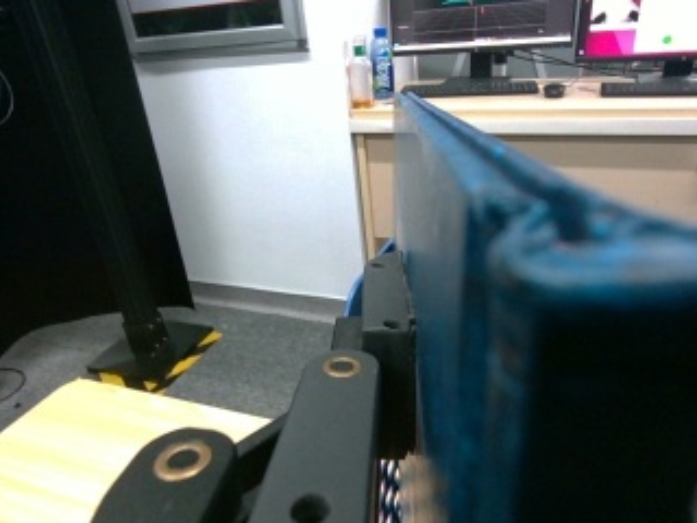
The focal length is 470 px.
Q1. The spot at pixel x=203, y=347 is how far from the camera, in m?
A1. The spot at pixel x=203, y=347 sits about 1.669 meters away.

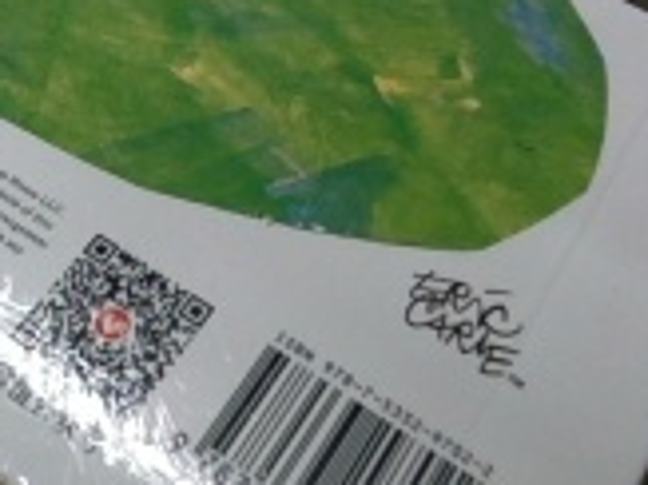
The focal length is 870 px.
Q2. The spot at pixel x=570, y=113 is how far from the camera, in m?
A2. The spot at pixel x=570, y=113 sits about 0.096 meters away.

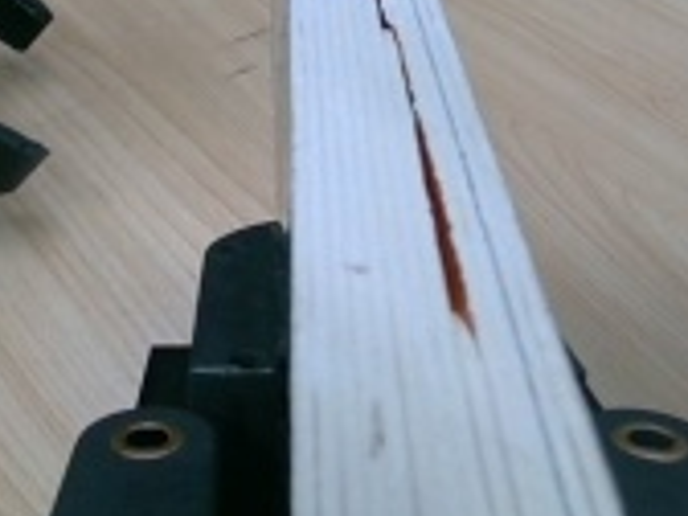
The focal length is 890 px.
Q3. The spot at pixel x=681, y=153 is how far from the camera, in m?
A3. The spot at pixel x=681, y=153 sits about 0.332 meters away.

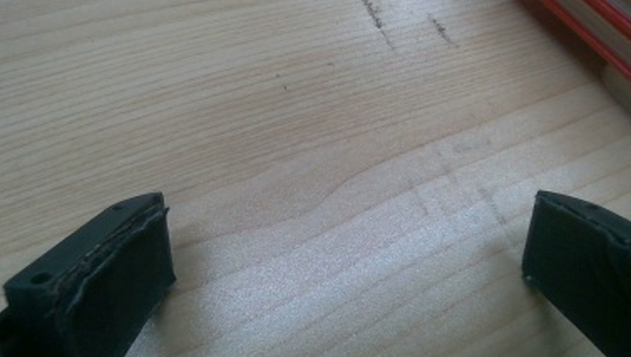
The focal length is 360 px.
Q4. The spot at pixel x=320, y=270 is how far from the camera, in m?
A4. The spot at pixel x=320, y=270 sits about 0.096 meters away.

